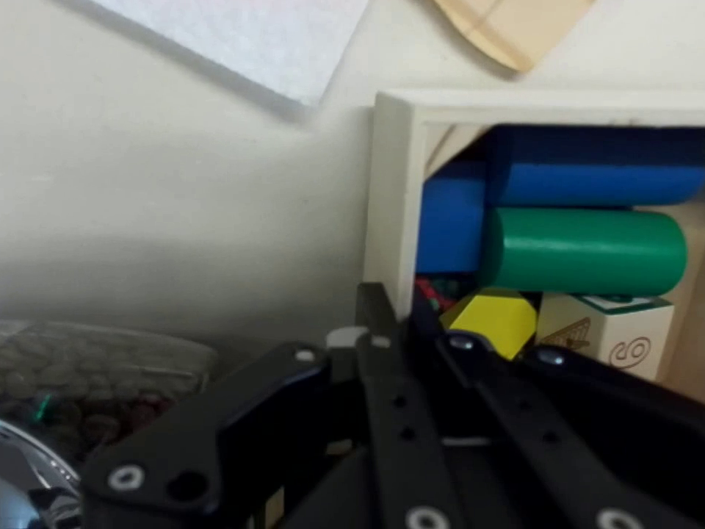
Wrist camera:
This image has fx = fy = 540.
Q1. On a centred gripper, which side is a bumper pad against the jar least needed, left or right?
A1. right

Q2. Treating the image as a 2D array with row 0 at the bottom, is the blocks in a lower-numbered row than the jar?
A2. no

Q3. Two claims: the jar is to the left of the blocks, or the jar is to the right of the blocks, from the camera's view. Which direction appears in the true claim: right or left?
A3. left

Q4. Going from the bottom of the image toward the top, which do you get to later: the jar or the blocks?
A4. the blocks

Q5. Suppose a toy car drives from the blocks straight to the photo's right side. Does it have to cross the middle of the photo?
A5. no

